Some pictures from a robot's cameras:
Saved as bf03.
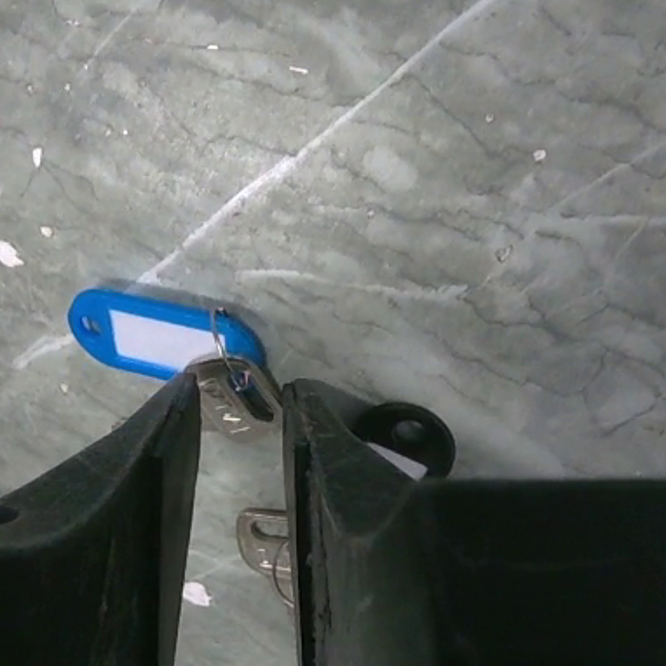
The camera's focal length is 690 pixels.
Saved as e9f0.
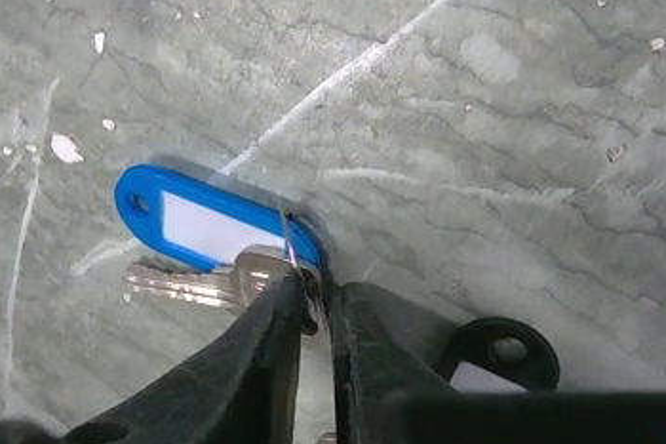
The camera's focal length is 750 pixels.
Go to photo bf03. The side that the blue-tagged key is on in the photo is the left.
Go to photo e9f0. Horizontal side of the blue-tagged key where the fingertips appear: right
